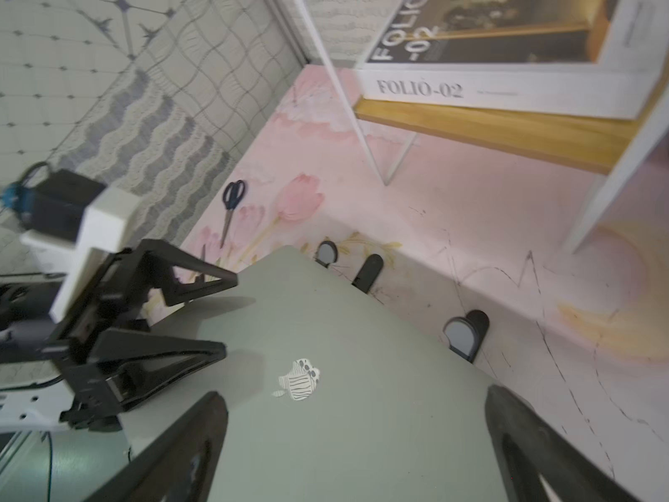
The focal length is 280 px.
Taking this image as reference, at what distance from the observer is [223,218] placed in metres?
0.673

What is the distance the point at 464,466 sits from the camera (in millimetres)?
174

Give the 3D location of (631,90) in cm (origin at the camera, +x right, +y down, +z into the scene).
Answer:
(22.7, -11.4, 19.7)

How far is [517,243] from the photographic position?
369 millimetres

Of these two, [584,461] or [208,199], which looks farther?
[208,199]

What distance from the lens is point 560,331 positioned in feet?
1.026

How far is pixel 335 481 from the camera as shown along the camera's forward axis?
18.0cm

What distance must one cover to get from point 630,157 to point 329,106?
0.585 meters

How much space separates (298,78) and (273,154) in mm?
237

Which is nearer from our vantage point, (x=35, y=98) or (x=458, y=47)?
(x=458, y=47)

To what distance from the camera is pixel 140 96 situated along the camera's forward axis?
0.592 m

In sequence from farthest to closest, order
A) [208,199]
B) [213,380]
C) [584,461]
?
1. [208,199]
2. [213,380]
3. [584,461]

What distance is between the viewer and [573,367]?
11.66 inches

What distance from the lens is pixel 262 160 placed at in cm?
69.5

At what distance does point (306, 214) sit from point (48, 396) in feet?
1.410

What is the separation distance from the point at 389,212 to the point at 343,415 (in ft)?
1.098

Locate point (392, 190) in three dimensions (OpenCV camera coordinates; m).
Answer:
(0.105, -0.102, 0.493)

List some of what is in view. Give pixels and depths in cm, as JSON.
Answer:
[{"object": "lid", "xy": [368, 347], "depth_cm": 24.4}]
